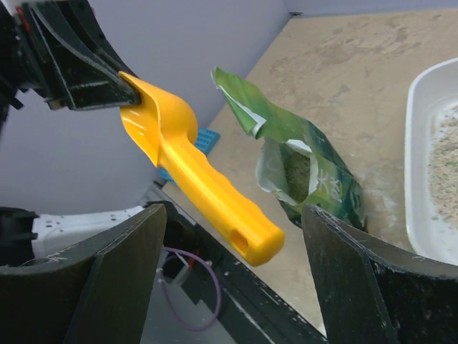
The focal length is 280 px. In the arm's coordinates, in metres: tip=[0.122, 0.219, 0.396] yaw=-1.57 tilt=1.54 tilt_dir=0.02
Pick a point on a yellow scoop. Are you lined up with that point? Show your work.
Yellow scoop: at (161, 125)
Spot straight below the gripper: (239, 216)
Error right in the image ≈ -0.048 m
Error up in the image ≈ 0.075 m
Image right, in the arm's axes = (cos(yaw), sin(yaw)) = (cos(-1.57), sin(-1.57)) = (0.001, -1.000)
Image up, in the arm's axes = (-sin(yaw), cos(yaw)) = (1.000, 0.001)
Move = error right * image right + error up * image up = -0.048 * (0.001, -1.000) + 0.075 * (1.000, 0.001) = (0.075, 0.048) m
Target = tip + move = (0.122, 0.219) + (0.075, 0.048) = (0.197, 0.267) m
Distance to move = sqrt(0.075^2 + 0.048^2) = 0.089 m
Lined up (within 0.02 m)? 0.089 >= 0.02, so no
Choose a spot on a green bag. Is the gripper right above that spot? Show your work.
Green bag: at (301, 168)
Spot straight below the gripper: (239, 216)
Error right in the image ≈ -0.034 m (measured in the arm's xy plane; from this camera angle, the point appears right of the landing spot)
Error up in the image ≈ 0.222 m
Image right, in the arm's axes = (cos(yaw), sin(yaw)) = (cos(-1.57), sin(-1.57)) = (0.001, -1.000)
Image up, in the arm's axes = (-sin(yaw), cos(yaw)) = (1.000, 0.001)
Move = error right * image right + error up * image up = -0.034 * (0.001, -1.000) + 0.222 * (1.000, 0.001) = (0.222, 0.034) m
Target = tip + move = (0.122, 0.219) + (0.222, 0.034) = (0.344, 0.253) m
Distance to move = sqrt(0.222^2 + 0.034^2) = 0.225 m
Lined up (within 0.02 m)? 0.225 >= 0.02, so no
